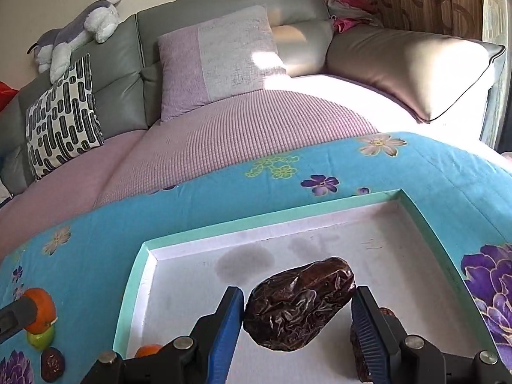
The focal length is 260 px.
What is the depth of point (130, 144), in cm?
74.4
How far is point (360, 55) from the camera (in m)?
0.662
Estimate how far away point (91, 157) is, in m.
0.645
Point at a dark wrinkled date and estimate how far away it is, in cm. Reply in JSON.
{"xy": [288, 308], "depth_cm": 10.4}
